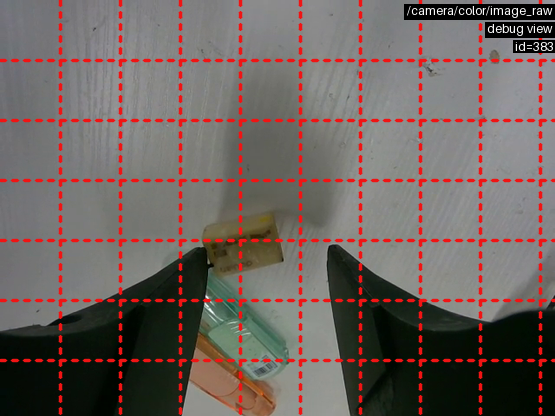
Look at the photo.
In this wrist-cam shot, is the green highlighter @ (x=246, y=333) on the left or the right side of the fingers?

left

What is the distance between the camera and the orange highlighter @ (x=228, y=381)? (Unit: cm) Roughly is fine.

19

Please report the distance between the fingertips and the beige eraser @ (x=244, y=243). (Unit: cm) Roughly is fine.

1

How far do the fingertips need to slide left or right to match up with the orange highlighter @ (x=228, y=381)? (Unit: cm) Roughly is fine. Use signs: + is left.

2

